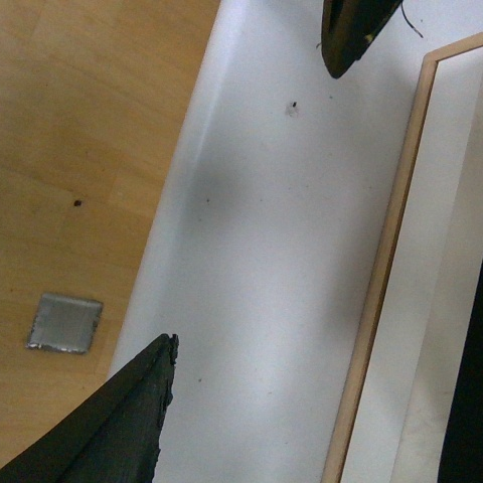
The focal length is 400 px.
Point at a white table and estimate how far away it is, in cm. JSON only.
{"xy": [271, 201], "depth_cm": 25.9}
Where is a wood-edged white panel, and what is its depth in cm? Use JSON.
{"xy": [421, 253], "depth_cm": 26.6}
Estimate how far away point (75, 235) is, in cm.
82.4
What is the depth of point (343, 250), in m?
0.298
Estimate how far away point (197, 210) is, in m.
0.231
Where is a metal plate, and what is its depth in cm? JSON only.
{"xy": [63, 322], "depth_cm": 80.4}
